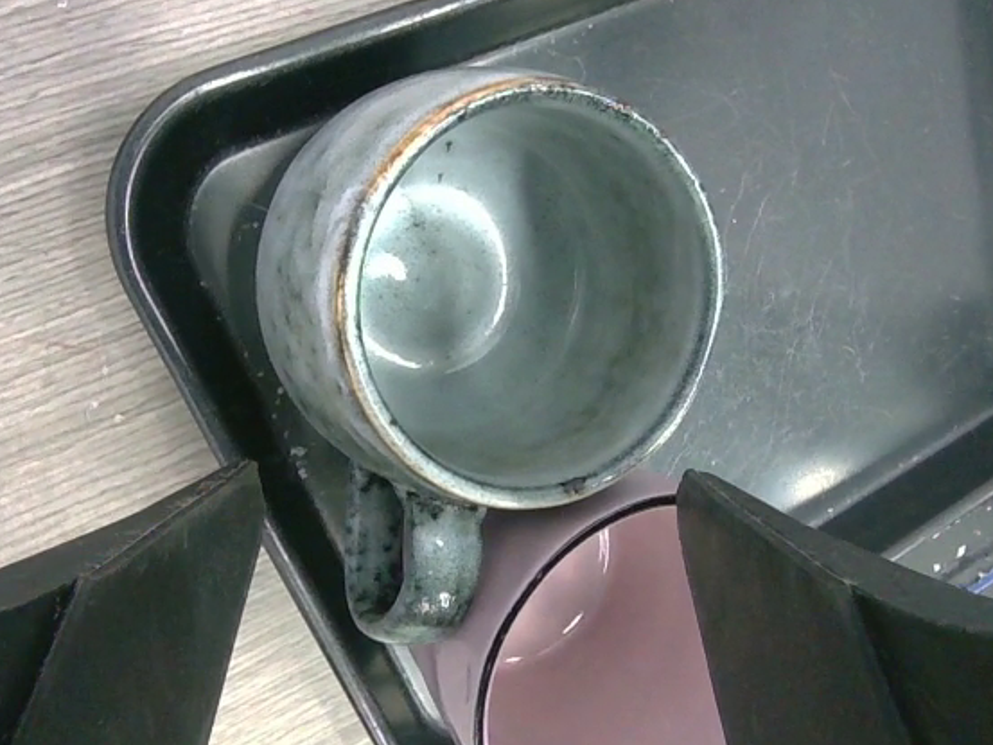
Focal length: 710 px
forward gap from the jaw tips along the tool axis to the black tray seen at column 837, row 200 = 14.1 centimeters
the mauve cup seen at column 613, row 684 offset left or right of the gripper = right: 4.2 centimeters
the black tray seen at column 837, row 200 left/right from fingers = right: 13.6 centimeters
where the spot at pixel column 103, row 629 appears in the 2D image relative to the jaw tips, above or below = below
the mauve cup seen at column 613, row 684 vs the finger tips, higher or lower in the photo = lower
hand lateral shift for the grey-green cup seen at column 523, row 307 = right: 1.5 centimeters
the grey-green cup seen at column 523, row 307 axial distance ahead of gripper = 6.9 centimeters
